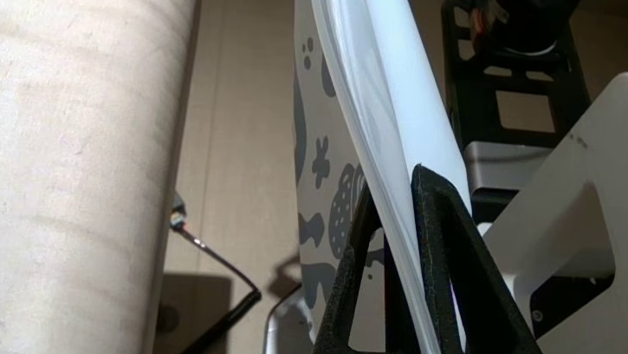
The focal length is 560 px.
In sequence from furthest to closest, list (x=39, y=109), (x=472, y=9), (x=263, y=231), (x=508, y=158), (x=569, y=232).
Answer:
(x=263, y=231) → (x=472, y=9) → (x=508, y=158) → (x=569, y=232) → (x=39, y=109)

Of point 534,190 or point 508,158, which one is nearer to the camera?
point 534,190

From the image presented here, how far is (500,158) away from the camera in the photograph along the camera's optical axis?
1.690ft

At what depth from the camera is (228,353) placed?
0.96m

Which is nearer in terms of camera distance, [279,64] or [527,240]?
[527,240]

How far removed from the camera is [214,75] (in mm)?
1320

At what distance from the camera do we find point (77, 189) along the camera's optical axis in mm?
241

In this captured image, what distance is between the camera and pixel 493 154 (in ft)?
1.69

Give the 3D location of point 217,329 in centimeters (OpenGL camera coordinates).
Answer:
(-16.5, -26.4, -97.7)

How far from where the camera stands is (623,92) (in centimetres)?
27.3

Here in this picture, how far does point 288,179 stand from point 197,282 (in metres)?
0.30

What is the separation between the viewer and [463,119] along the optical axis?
0.54m

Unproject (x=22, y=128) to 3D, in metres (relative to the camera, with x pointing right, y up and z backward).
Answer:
(-0.124, 0.020, -0.251)

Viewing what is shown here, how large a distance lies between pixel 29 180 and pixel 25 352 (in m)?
0.07

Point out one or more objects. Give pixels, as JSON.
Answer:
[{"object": "strip", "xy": [367, 54]}]

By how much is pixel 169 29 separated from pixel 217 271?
0.77m

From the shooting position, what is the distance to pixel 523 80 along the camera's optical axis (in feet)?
1.91

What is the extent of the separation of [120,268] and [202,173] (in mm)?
953
